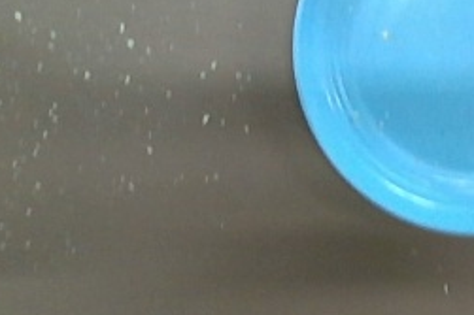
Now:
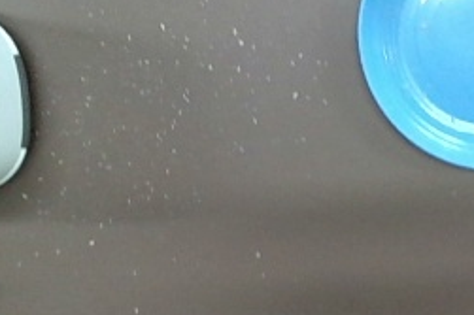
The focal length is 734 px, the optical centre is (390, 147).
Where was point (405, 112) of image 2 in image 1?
[354, 151]
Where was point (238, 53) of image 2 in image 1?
[127, 58]
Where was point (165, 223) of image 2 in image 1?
[26, 279]
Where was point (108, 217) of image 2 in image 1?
out of view
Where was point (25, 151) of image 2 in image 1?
out of view
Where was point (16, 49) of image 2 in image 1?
out of view
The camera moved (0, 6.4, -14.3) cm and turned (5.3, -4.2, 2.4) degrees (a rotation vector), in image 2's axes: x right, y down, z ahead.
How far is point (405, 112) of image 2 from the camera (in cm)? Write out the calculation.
Match in image 1: (354, 151)
Lens distortion: small
With the camera's turn undone = (354, 151) rotated by (-5.3, 4.2, -2.4) degrees = (409, 219)
Parallax in y = 219 - 112 = 107 px
Pixels from centre = 219 - 147 = 72 px
Depth = (focal length * move down - pixels from centre * move ahead) / parallax = (734 * 6.4 - 72 * (-14.3)) / 107 = (4697.6 - (-1029.6)) / 107 = 5727.2 / 107 = 53.5 cm
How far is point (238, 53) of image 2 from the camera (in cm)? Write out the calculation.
Match in image 1: (127, 58)
Lens distortion: small
With the camera's turn undone = (127, 58) rotated by (-5.3, 4.2, -2.4) degrees = (186, 137)
Parallax in y = 137 - 53 = 84 px
Pixels from centre = 137 - 147 = -10 px
Depth = (focal length * move down - pixels from centre * move ahead) / parallax = (734 * 6.4 - (-10) * (-14.3)) / 84 = (4697.6 - 143) / 84 = 4554.6 / 84 = 54.2 cm
